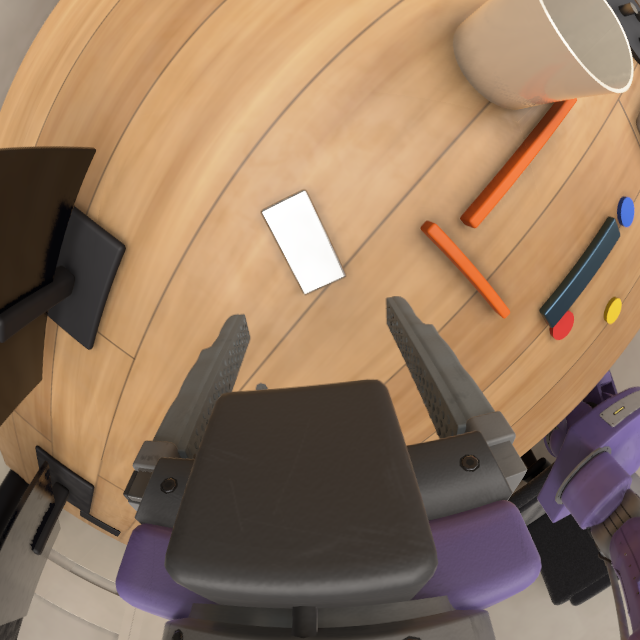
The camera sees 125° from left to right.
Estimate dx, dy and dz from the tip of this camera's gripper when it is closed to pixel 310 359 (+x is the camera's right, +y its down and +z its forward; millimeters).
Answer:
(-8, 44, 146)

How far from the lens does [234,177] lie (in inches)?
9.03

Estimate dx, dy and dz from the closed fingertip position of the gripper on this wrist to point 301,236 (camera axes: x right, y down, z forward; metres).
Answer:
(-0.014, -0.072, 0.082)

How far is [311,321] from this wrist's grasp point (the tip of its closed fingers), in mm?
126

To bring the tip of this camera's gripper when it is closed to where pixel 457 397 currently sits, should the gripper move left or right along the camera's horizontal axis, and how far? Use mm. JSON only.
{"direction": "right", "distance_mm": 46}

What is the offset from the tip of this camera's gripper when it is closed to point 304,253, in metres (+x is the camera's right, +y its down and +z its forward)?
(-0.012, -0.058, 0.089)

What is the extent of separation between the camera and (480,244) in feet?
0.856

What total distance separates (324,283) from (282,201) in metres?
0.084

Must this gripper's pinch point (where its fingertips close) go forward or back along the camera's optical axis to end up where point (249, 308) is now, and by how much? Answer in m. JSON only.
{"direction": "forward", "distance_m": 0.117}

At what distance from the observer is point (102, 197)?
224 millimetres

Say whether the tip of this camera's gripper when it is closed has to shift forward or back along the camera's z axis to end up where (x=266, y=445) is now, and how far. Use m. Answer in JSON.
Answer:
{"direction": "back", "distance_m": 0.130}

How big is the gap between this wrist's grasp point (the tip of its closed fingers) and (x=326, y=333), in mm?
133

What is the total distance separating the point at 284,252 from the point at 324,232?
0.040 meters

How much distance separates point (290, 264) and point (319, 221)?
4.7 cm

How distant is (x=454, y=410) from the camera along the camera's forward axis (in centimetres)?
8.0

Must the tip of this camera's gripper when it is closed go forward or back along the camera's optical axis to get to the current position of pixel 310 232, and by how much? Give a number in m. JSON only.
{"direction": "forward", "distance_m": 0.080}

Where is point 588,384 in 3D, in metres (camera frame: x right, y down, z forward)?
(0.492, 0.118, 0.368)

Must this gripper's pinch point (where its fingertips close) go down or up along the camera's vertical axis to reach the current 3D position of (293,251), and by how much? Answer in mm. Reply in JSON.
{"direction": "up", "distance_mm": 60}

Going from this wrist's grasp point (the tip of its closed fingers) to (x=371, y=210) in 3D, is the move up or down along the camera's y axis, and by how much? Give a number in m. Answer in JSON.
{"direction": "up", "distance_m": 0.097}

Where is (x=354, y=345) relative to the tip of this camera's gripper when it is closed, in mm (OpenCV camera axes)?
(39, 28, 140)
